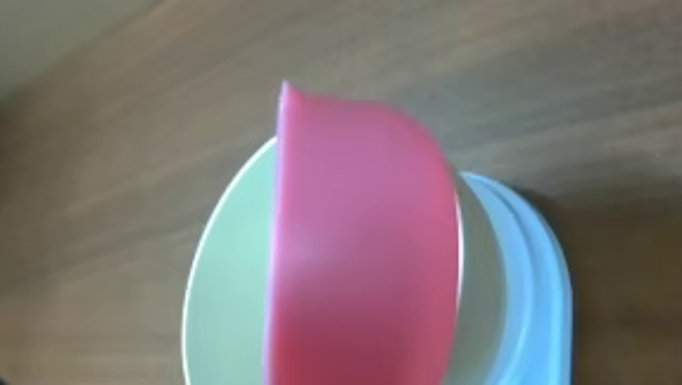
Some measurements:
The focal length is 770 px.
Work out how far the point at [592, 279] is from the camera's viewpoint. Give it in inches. 14.0 inches
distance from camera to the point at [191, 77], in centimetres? 66.6 centimetres
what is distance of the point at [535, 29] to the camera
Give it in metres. 0.423 metres
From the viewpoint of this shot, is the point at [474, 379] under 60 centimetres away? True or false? true
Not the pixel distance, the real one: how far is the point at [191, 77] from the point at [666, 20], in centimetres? 40.6 centimetres
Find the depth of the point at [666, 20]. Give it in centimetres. 37.2 centimetres
